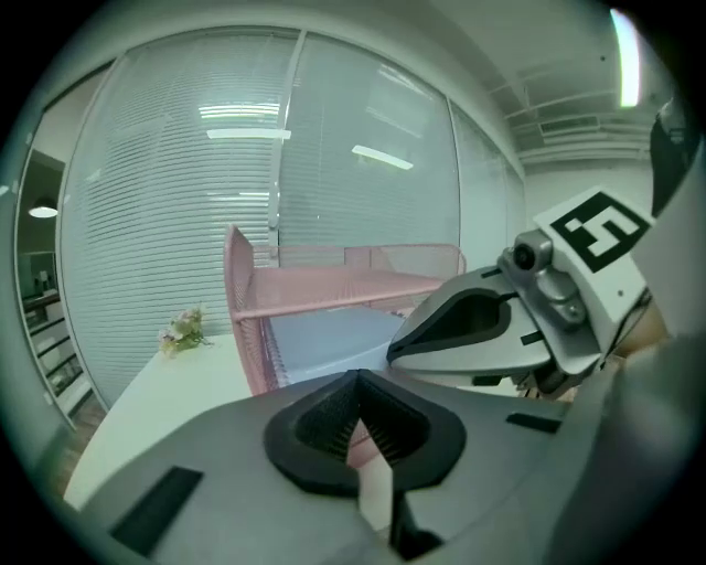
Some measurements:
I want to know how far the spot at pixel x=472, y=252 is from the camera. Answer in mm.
1058 mm
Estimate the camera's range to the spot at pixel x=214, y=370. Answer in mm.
332 mm
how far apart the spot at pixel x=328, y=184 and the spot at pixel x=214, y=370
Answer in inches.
28.0 in
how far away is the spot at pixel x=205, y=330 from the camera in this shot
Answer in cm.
46.4 cm
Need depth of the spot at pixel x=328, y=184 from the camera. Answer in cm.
58.2 cm
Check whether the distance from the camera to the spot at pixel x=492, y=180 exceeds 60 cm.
Yes
